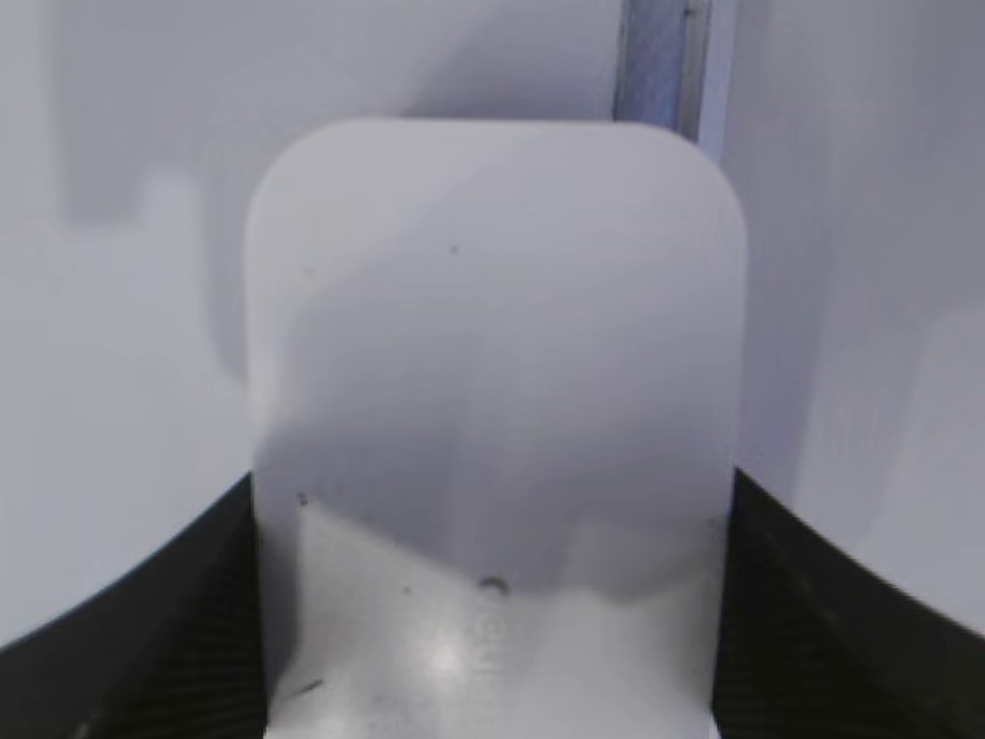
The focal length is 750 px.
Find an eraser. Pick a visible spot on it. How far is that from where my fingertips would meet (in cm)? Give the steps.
Where the fingertips would meet: at (488, 500), depth ~ 12.1 cm
Eraser: at (493, 337), depth ~ 9.7 cm
Ahead = object depth - fingertip depth = 9.7 - 12.1 = -2.4 cm
Right of the fingertips ~ 0.1 cm
Down from the fingertips ~ -2.6 cm
Distance = sqrt(ahead**2 + right**2 + down**2) = sqrt((-2.4)**2 + 0.1**2 + (-2.6)**2) = 3.5 cm
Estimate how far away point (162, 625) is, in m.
0.074
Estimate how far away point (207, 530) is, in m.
0.092
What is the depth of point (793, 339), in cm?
14.6
